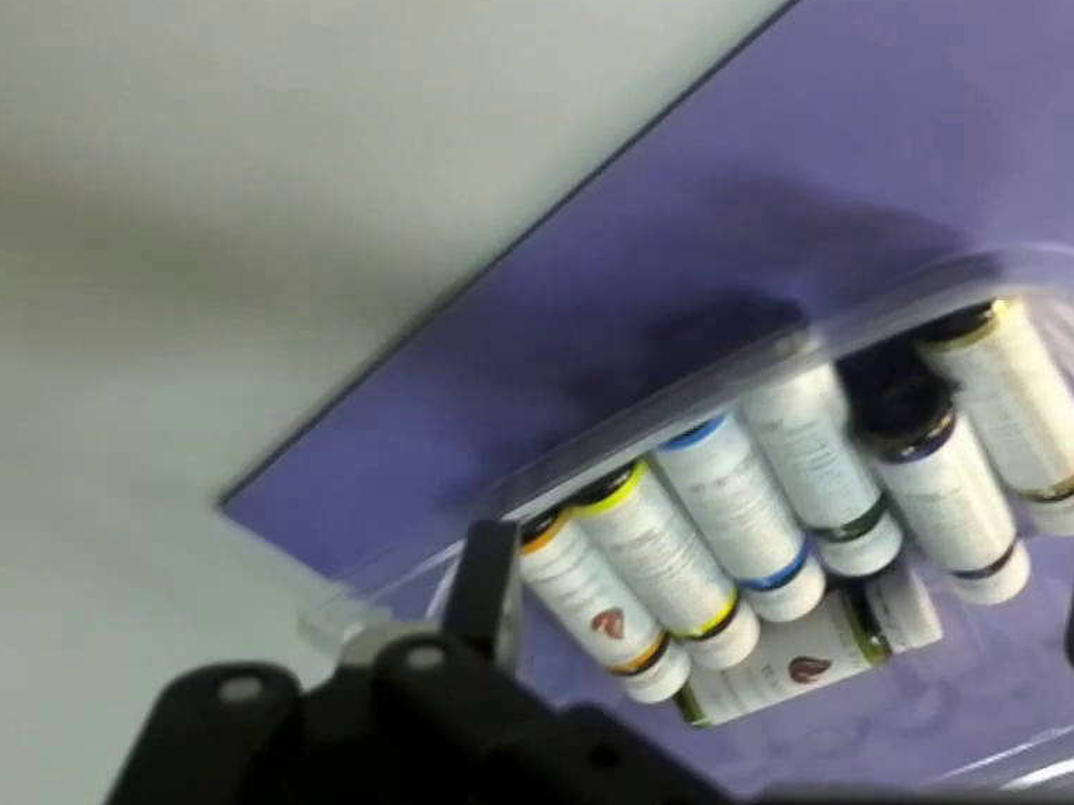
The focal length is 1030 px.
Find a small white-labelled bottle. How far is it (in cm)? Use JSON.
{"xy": [581, 591], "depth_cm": 27.5}
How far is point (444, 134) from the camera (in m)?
0.220
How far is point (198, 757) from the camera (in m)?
0.096
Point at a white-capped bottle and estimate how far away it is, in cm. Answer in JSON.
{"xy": [725, 488], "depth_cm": 25.1}
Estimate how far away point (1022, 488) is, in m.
0.253
